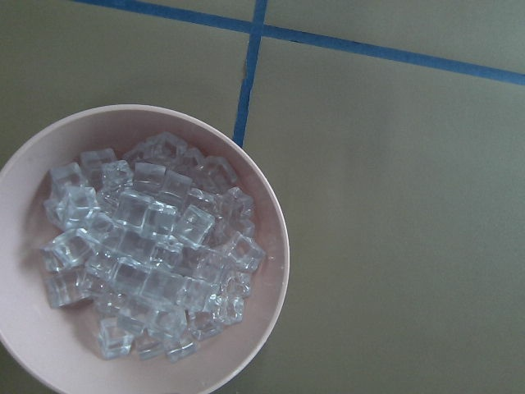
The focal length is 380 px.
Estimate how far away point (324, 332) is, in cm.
35.1
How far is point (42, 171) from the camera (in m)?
0.270
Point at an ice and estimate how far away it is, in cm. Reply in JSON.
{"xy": [116, 341], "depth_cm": 29.2}
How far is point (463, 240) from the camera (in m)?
0.353
